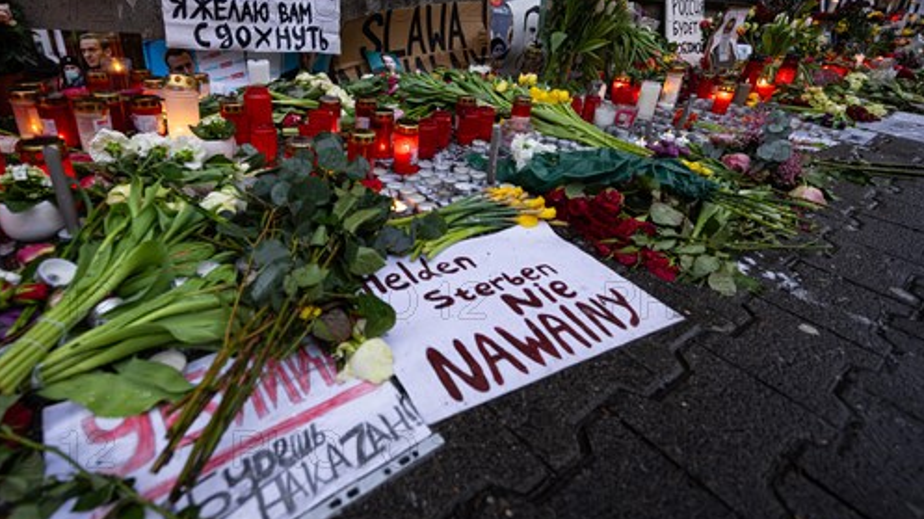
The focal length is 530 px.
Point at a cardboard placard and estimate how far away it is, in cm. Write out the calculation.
Pixel: (506, 317)
Edges: (387, 335), (677, 313)
Apparent size = sqrt((677 - 387)**2 + (335 - 313)**2) = 291 px
Physical size ~ 31.9 cm
Depth = focal length * physical size / apparent size = 530 * 31.9 / 291 = 58.1 cm
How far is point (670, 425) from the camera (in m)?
0.48
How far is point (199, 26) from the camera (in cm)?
102.3
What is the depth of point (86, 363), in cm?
45.1
